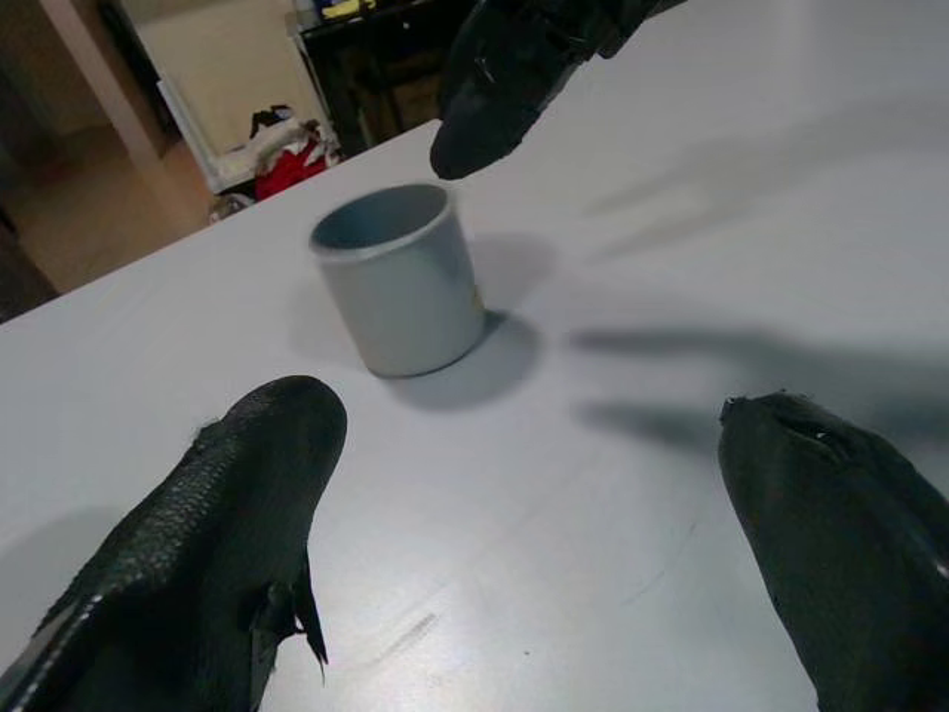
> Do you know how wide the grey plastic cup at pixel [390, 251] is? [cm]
7.1
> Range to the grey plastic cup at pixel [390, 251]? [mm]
277
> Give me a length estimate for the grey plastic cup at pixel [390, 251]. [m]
0.106
